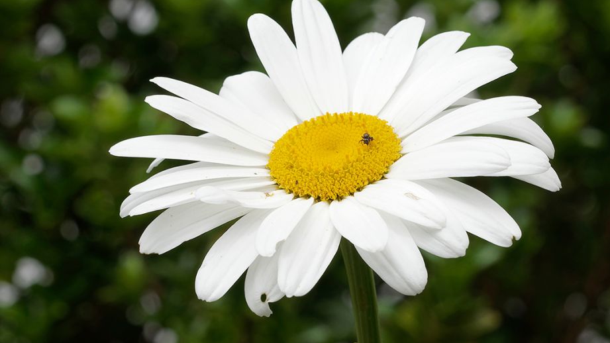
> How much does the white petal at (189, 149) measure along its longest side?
1.1 inches.
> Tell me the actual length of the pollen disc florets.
0.9 inches.
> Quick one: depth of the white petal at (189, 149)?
9.1 inches.
